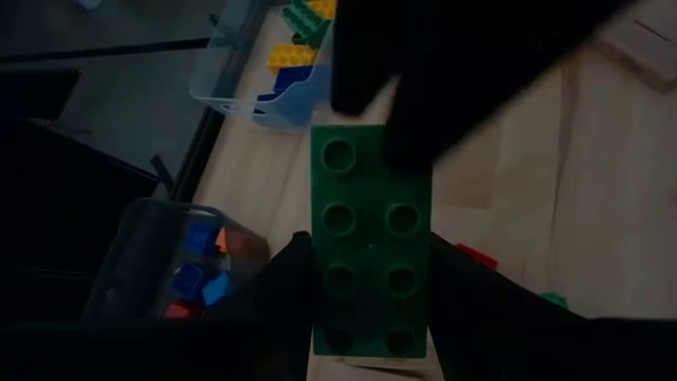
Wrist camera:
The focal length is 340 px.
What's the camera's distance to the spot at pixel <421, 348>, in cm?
9.2 cm

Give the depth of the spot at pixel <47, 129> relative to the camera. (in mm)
1225 mm

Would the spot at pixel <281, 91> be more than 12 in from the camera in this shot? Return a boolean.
true

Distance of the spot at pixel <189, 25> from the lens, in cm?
220.9 cm

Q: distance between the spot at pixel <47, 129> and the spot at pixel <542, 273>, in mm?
1580 mm

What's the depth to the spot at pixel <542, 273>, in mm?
258 mm

